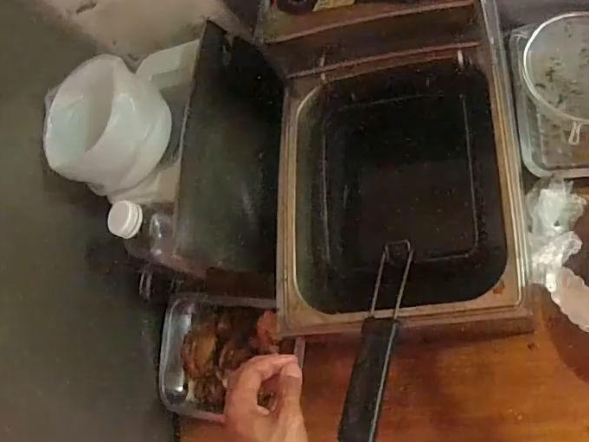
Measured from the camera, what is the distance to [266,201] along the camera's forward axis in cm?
72.4

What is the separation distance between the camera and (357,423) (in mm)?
485

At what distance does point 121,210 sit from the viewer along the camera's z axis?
598 mm

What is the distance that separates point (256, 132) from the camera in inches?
28.61

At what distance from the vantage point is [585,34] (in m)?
0.663

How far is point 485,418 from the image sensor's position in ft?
2.019

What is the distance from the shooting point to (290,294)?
24.04 inches

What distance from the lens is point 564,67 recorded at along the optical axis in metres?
0.678
